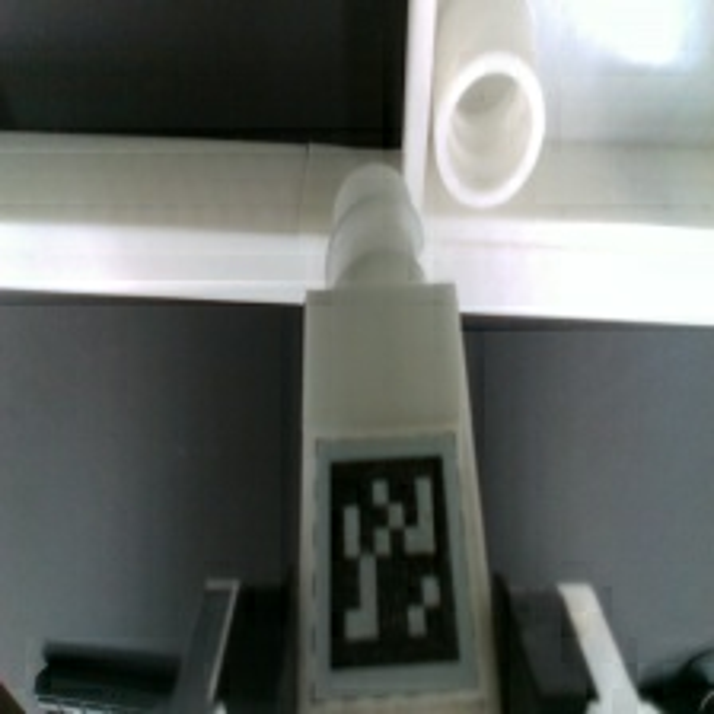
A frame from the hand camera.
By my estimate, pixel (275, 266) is 0.185m from the camera.
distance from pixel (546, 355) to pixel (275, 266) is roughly 0.138m
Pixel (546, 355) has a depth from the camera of 0.246m.
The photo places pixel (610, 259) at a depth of 0.176m.
